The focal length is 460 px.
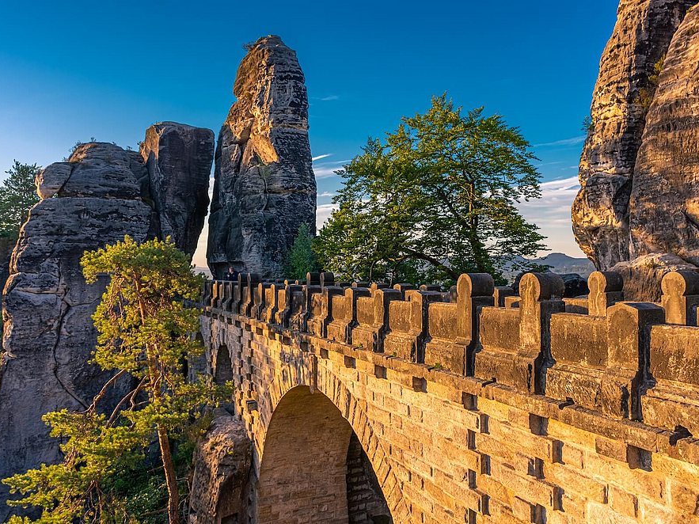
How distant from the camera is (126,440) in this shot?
1232 centimetres

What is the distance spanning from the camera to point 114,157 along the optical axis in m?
30.3

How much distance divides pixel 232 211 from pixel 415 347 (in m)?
27.6

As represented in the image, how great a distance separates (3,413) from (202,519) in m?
16.4

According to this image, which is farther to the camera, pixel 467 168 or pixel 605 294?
pixel 467 168

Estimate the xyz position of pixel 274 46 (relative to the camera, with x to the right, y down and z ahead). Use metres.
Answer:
(-4.97, -14.33, 30.62)

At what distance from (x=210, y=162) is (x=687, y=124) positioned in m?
29.3

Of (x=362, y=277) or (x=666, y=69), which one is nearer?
(x=666, y=69)

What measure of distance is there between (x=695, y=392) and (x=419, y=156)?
1829 centimetres

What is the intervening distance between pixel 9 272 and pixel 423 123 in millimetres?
26102

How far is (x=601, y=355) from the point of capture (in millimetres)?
3999

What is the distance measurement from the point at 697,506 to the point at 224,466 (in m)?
12.9

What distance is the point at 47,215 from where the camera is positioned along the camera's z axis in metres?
26.2

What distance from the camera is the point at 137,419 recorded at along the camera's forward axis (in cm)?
1264

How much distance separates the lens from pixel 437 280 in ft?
67.6

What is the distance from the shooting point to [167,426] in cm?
1286

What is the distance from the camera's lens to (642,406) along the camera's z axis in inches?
142

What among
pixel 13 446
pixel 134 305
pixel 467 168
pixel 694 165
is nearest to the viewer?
pixel 694 165

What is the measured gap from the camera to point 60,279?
25612mm

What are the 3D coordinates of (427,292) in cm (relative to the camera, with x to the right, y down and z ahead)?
(112, 43, 651)

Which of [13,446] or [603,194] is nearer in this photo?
[603,194]

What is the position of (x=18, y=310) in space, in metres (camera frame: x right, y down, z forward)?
(-17.36, 2.55, 24.61)

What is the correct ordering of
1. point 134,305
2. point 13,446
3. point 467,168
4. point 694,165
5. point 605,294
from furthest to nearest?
point 13,446
point 467,168
point 134,305
point 694,165
point 605,294
